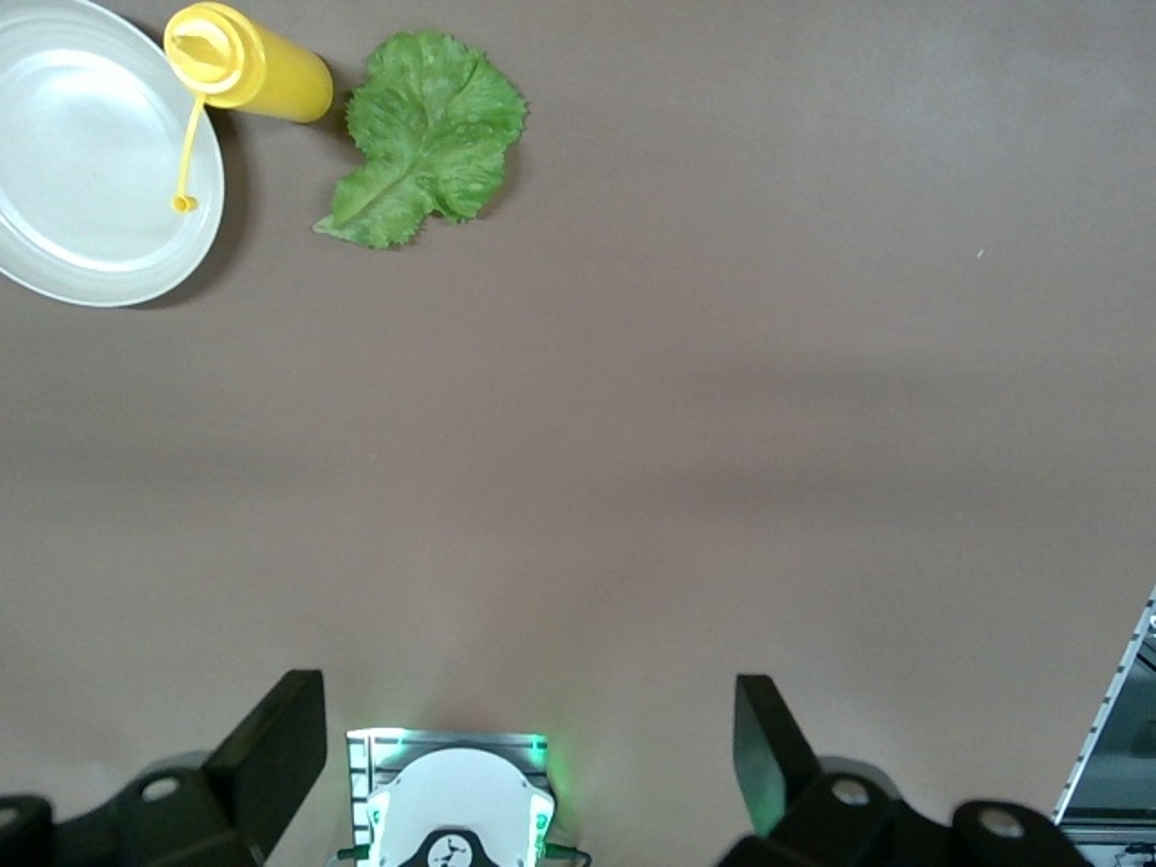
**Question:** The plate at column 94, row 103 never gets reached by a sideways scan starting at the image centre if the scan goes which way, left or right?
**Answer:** Right

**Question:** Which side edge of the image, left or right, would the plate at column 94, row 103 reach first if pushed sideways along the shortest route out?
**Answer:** Left

